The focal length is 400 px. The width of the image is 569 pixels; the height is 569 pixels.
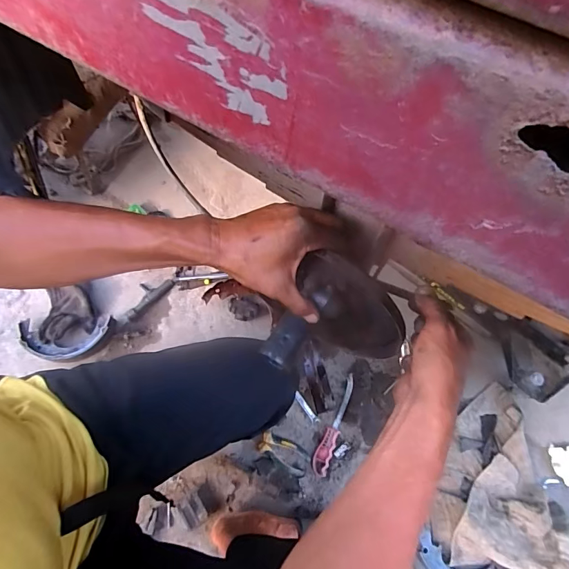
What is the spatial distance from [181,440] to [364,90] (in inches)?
24.33

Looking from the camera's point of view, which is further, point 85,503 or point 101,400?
point 101,400

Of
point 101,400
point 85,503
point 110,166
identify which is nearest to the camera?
point 85,503

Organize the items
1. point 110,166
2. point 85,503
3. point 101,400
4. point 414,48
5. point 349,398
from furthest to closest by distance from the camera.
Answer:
point 110,166
point 349,398
point 101,400
point 85,503
point 414,48

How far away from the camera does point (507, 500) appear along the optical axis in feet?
2.533

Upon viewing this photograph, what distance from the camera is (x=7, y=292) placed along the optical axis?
93.3 centimetres

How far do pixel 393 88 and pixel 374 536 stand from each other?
1.060ft

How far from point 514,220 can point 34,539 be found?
41.2 centimetres

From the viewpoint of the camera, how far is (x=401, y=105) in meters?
0.078

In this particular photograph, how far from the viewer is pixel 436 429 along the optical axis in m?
0.338

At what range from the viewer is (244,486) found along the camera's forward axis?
0.807 meters

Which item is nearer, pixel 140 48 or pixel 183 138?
pixel 140 48

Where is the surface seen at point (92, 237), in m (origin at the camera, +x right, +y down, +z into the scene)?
(-0.180, -0.044, 0.373)

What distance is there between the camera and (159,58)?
0.106 m

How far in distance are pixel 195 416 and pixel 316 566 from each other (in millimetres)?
359

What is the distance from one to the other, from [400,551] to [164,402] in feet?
1.408

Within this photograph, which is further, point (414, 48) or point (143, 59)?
point (143, 59)

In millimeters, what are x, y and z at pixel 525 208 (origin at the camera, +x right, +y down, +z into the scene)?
(49, -15, 80)

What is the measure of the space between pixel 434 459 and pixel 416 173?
30.4 cm

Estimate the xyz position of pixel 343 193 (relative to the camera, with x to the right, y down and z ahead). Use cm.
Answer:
(1.6, -2.4, 10.6)

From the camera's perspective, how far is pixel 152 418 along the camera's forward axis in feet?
1.996

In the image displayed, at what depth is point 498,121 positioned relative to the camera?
0.070m

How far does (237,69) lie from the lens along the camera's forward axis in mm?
93
